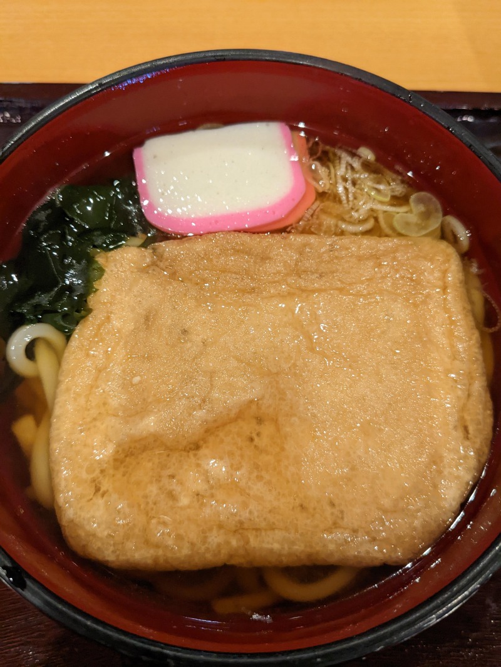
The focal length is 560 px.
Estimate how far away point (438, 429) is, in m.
0.17
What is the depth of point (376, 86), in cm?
18.9
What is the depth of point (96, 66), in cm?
23.7
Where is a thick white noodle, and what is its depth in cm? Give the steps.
Pixel: (42, 465)
Edge pixels: (43, 506), (46, 412)
Span in pixels = sqrt((46 - 43)^2 + (506 - 412)^2) = 94 px
Physical span ≈ 3.0 cm
Distance = focal length * physical span / span in pixels = 560 * 3.0 / 94 = 17.9 cm
